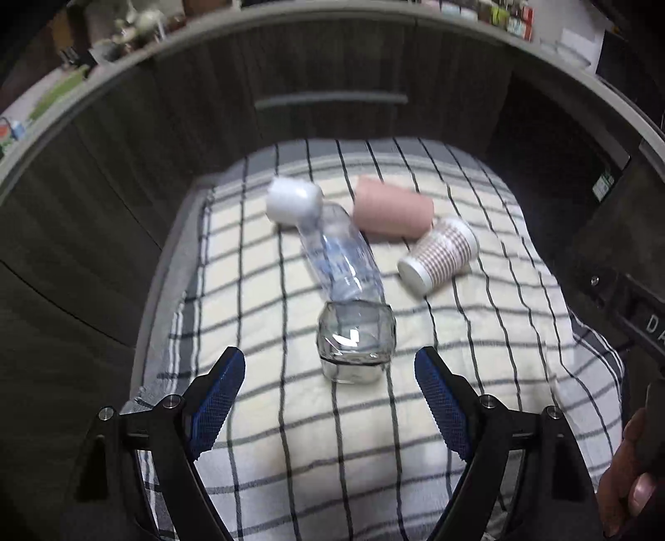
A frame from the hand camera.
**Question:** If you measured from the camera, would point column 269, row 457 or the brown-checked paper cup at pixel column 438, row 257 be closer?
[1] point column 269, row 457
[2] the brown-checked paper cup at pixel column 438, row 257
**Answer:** 1

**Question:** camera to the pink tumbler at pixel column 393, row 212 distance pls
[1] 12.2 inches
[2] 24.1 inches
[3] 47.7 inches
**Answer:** 1

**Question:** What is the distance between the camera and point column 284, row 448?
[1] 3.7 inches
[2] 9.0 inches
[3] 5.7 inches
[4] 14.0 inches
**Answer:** 2

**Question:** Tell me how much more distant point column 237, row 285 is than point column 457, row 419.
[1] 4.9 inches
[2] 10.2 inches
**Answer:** 2

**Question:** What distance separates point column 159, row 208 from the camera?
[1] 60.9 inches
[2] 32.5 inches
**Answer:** 2

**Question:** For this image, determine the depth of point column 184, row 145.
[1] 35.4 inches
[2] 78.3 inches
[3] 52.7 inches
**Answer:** 1

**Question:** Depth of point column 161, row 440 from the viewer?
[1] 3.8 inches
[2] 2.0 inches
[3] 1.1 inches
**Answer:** 2

